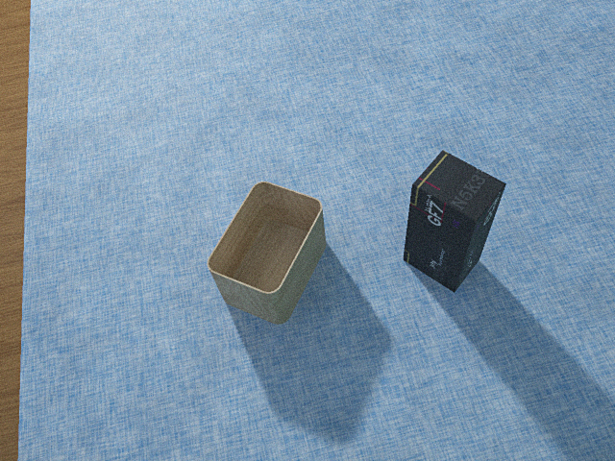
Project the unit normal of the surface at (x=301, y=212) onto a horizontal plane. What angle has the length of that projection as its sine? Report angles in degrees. ~90°
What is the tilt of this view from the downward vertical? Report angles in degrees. ~32°
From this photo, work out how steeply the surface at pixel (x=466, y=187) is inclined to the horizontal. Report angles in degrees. ~0°
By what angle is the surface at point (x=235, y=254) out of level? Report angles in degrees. ~90°
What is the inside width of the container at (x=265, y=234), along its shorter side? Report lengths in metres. ~0.076 metres
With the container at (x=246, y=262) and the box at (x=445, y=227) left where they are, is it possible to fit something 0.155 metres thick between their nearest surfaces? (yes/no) No
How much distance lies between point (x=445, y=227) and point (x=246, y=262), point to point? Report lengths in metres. ~0.226 metres
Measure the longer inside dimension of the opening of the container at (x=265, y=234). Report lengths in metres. ~0.112 metres
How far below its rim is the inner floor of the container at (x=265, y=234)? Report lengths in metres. ~0.072 metres
